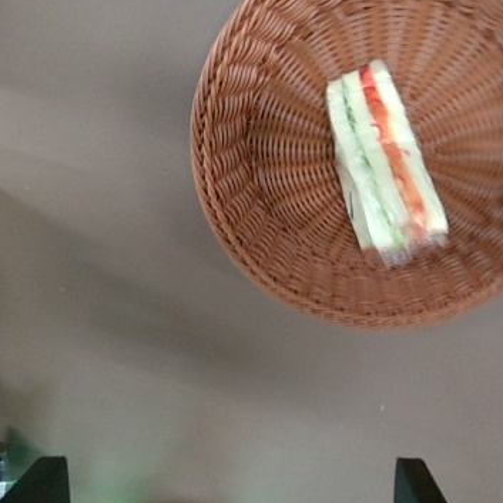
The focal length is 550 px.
**Question:** With x increasing rightward, is the step dx from the image centre to the sandwich positive?
**Answer:** yes

**Question:** Would the sandwich mostly fit inside a crop of the image's left half?
**Answer:** no

